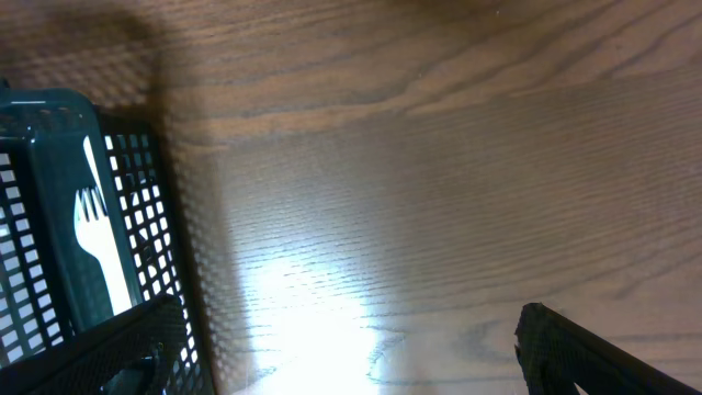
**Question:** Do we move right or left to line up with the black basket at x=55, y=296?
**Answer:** left

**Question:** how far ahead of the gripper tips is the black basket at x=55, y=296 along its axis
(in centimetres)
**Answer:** 14.6 centimetres

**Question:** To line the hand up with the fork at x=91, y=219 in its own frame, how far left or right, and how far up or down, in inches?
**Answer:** left: 7.8 inches; down: 2.3 inches

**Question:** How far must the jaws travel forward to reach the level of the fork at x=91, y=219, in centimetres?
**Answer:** 16.6 centimetres

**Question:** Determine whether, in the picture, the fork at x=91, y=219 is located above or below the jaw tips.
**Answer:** above

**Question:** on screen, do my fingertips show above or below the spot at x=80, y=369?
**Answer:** above

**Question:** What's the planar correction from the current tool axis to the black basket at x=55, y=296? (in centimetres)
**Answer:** left: 23.2 centimetres; down: 11.7 centimetres

